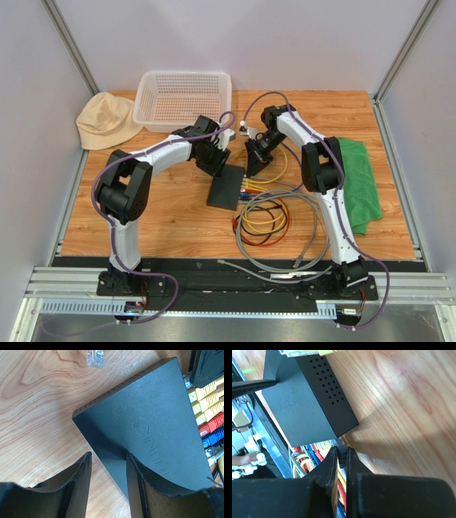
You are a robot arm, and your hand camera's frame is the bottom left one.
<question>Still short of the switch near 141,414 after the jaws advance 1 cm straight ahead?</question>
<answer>Yep.</answer>
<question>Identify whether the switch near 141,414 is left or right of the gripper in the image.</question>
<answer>Right.</answer>
